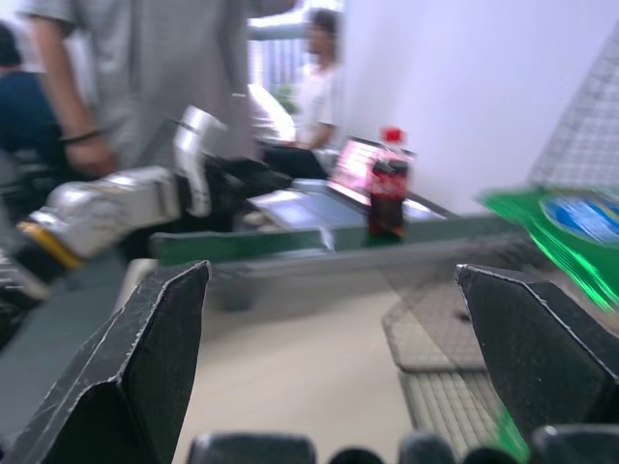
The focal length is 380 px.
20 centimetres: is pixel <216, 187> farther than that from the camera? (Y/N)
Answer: Y
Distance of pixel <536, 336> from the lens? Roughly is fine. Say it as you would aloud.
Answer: seven centimetres
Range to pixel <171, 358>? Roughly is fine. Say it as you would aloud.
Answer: seven centimetres
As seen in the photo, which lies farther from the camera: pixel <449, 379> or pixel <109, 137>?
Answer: pixel <109, 137>
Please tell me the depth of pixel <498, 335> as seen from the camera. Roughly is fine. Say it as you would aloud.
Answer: nine centimetres
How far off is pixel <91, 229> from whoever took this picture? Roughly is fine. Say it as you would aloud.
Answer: thirty-eight centimetres
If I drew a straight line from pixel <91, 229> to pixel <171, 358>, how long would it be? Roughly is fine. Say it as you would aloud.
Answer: thirty-six centimetres
